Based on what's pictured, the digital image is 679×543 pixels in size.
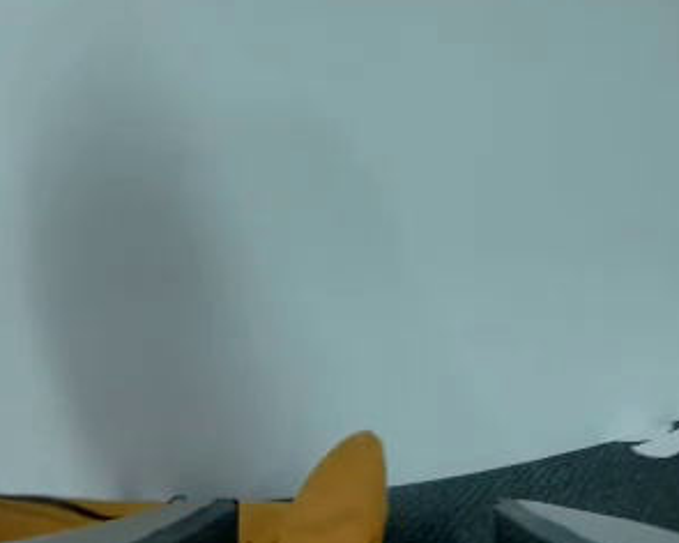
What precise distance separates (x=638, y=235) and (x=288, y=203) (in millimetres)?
237

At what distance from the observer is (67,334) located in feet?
0.87

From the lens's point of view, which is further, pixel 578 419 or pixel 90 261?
pixel 90 261

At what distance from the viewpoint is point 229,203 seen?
0.24 metres

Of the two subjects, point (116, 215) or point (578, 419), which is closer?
point (578, 419)

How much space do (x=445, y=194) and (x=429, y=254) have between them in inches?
1.56

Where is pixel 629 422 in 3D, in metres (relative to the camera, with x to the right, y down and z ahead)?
(0.202, 0.098, 0.182)

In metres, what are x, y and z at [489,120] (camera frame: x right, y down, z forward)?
(0.095, -0.101, 0.213)

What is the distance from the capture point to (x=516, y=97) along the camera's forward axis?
21.0cm

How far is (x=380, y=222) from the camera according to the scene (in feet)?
0.73

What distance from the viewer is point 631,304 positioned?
18.9cm

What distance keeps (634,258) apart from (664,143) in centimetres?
9.1

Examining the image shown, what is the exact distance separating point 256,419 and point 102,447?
0.538 feet

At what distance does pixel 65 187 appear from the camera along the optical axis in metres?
0.27

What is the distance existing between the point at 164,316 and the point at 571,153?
0.31 metres

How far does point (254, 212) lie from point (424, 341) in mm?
142

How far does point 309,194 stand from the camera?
9.12 inches

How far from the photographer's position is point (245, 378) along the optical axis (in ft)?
0.77

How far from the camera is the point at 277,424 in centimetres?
22.7

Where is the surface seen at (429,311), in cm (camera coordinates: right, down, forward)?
(5.7, 2.5, 21.4)

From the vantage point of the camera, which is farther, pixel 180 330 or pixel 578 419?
pixel 180 330
